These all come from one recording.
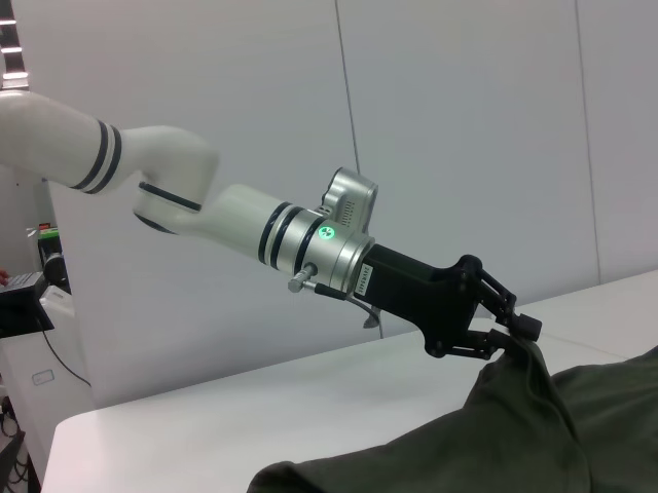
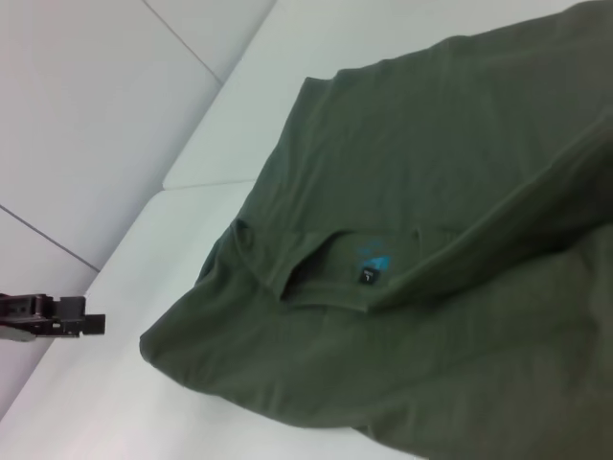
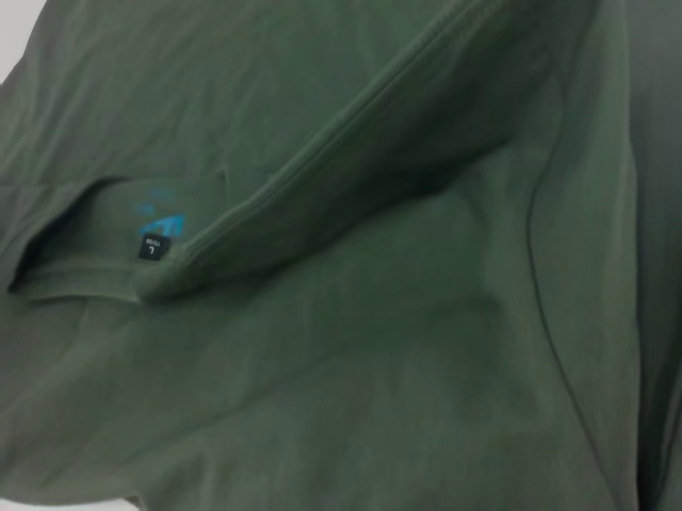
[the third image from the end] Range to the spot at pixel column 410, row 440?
496 mm.

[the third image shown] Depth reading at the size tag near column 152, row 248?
342 mm.

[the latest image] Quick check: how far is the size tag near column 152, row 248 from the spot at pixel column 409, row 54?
188 mm.

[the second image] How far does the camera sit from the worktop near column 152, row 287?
752 mm.

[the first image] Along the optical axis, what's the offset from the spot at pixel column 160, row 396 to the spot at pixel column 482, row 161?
159 mm.

